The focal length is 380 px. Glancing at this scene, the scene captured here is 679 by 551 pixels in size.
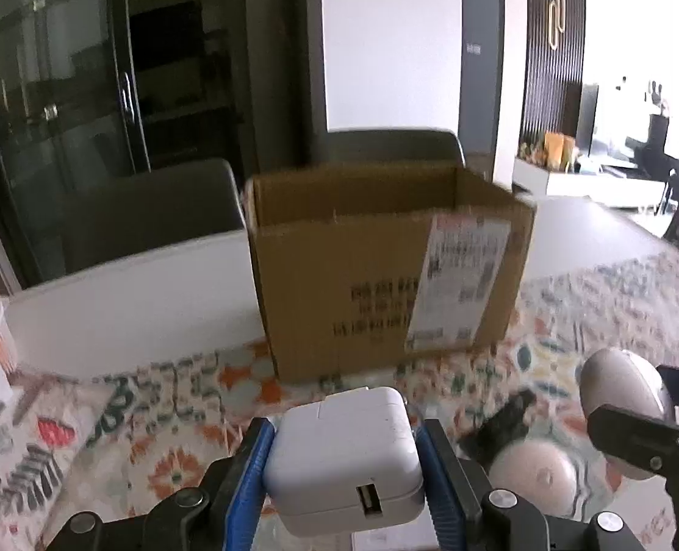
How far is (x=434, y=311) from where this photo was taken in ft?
1.042

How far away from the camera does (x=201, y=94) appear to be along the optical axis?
2681mm

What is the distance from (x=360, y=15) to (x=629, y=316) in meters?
1.348

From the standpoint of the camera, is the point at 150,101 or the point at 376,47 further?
the point at 150,101

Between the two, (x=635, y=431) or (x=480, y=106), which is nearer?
(x=635, y=431)

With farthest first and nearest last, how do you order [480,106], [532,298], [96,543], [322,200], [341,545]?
[480,106] → [532,298] → [322,200] → [341,545] → [96,543]

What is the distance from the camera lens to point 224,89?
2707mm

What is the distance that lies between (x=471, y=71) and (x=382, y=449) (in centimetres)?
408.1

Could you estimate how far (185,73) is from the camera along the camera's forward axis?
2.539m

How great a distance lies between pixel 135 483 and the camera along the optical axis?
238 mm

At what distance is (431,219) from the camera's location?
270mm

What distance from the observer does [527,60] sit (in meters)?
2.202

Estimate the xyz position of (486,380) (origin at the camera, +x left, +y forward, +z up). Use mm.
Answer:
(-140, 326, -96)

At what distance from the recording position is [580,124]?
8.331 feet

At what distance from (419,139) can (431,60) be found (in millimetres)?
793

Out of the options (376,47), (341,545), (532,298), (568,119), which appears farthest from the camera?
(568,119)

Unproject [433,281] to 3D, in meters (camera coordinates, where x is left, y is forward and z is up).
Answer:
(-0.076, 0.299, -0.004)

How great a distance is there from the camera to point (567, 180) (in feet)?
7.697

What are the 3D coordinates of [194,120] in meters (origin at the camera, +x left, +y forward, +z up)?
(1.184, 2.773, 1.319)

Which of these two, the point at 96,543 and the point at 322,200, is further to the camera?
the point at 322,200

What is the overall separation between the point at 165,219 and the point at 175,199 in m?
0.042

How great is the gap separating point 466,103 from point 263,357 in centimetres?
387.8

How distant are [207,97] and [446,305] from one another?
10.031ft
